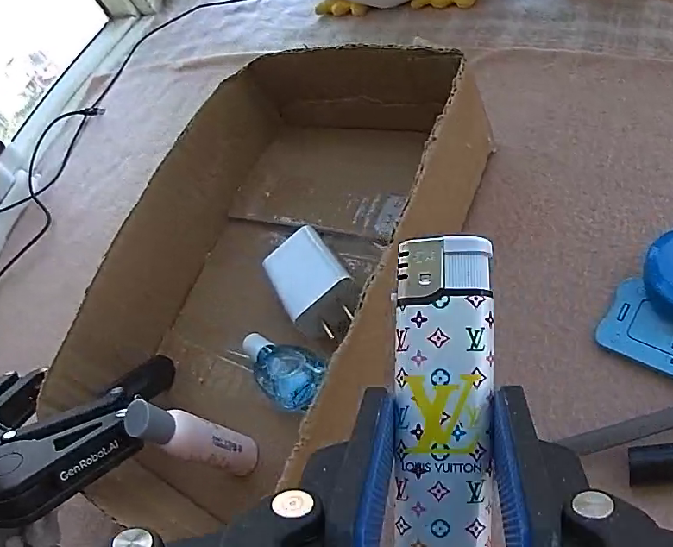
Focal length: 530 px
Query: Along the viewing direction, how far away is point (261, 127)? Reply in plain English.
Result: The camera is 35.4 cm from point (261, 127).
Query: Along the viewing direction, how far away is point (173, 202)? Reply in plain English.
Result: The camera is 31.5 cm from point (173, 202).
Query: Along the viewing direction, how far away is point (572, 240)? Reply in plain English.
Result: The camera is 23.6 cm from point (572, 240).
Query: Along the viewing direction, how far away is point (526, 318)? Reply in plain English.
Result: The camera is 22.9 cm from point (526, 318).
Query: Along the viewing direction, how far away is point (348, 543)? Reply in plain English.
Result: The camera is 7.2 cm from point (348, 543).
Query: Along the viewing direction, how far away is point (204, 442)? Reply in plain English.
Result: The camera is 21.7 cm from point (204, 442).
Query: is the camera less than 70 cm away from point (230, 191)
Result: Yep.
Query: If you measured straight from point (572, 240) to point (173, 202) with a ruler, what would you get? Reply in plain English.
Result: ~22.9 cm
